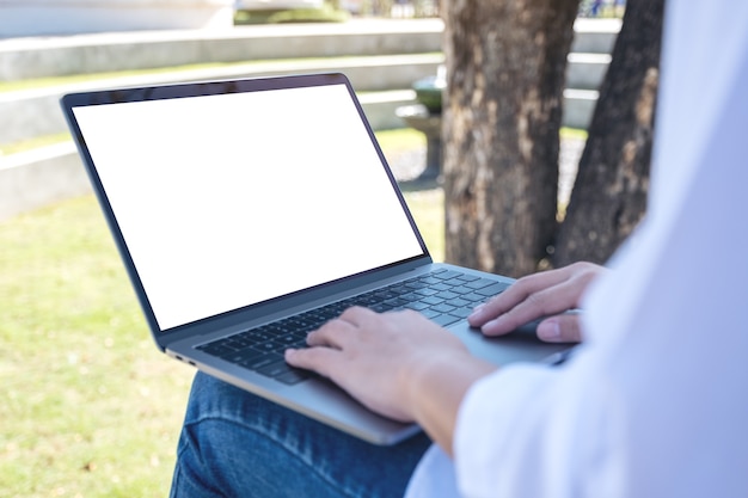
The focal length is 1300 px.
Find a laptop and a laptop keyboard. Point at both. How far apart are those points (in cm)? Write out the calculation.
Laptop: at (269, 232), depth ≈ 84.2 cm
Laptop keyboard: at (405, 294), depth ≈ 85.6 cm
Offset in the image plane ≈ 9.7 cm
Depth offset = 85.6 - 84.2 = 1.4 cm
Straight-line distance = √(offset in the image plane² + depth offset²) = √(9.7² + 1.4²) = 9.8 cm
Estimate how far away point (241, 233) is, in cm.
82.8
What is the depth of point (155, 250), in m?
0.785
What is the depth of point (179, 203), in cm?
81.0
